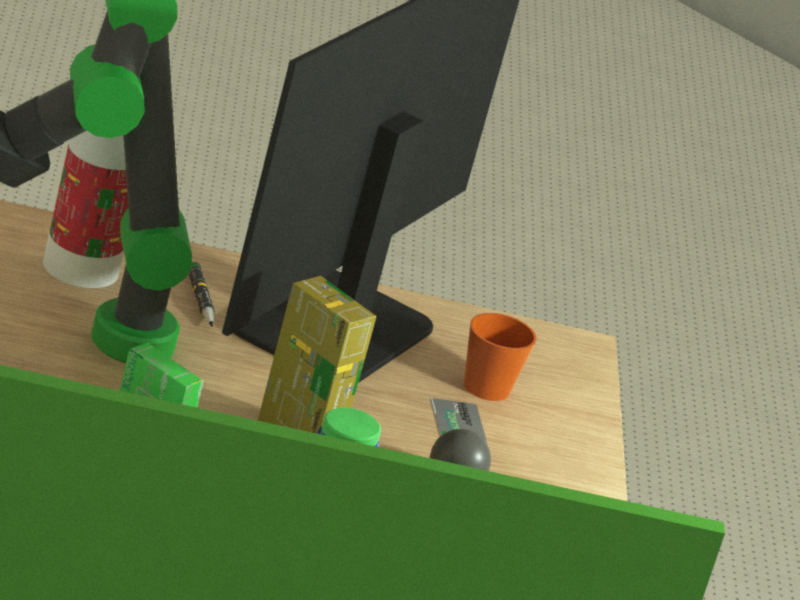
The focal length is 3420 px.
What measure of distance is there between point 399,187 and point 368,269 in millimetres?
102

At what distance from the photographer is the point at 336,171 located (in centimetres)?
373.7

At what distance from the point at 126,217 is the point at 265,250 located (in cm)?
18.2

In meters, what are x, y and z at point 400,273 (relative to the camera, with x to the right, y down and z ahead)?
(0.001, -0.045, 5.838)

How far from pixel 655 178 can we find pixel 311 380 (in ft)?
9.29

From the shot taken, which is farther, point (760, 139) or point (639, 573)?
point (760, 139)

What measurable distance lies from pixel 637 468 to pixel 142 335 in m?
1.85

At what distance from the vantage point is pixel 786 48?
23.021 ft

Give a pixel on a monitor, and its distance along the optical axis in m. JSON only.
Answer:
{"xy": [367, 161], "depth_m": 3.801}

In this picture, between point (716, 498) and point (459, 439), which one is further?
point (716, 498)

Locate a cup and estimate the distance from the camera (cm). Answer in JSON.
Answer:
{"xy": [496, 355], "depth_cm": 384.5}

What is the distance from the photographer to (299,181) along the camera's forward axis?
144.08 inches

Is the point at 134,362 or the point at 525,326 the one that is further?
the point at 525,326

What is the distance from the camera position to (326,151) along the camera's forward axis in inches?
145.19

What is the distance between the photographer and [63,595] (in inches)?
130.54

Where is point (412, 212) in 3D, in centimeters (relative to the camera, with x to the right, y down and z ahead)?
(1.5, -10.2, 399.0)

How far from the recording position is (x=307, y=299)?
11.888ft

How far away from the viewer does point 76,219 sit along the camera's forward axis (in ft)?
12.62

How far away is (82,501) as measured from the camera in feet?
10.71
